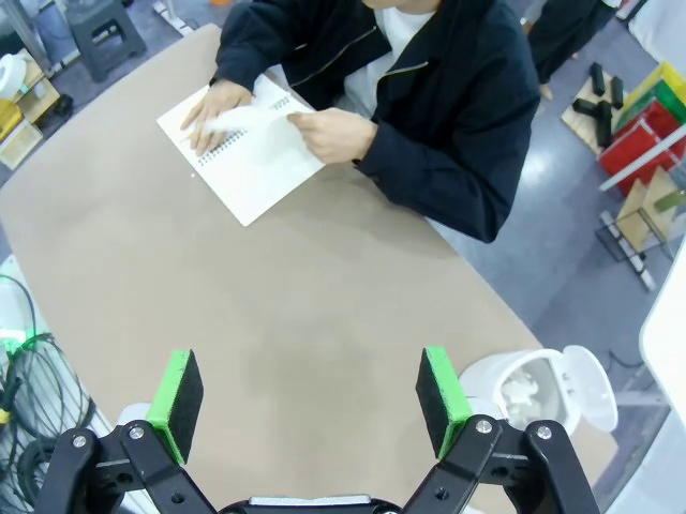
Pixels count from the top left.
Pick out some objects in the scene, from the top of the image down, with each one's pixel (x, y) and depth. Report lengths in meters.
1. gray plastic stool: [85, 21], 1.257 m
2. black plastic part: [597, 78], 1.863 m
3. black plastic part: [616, 85], 1.878 m
4. black plastic part: [582, 106], 1.804 m
5. wooden board: [583, 125], 1.829 m
6. black plastic part: [604, 135], 1.764 m
7. wooden board: [631, 225], 1.521 m
8. white trash bin: [571, 383], 0.434 m

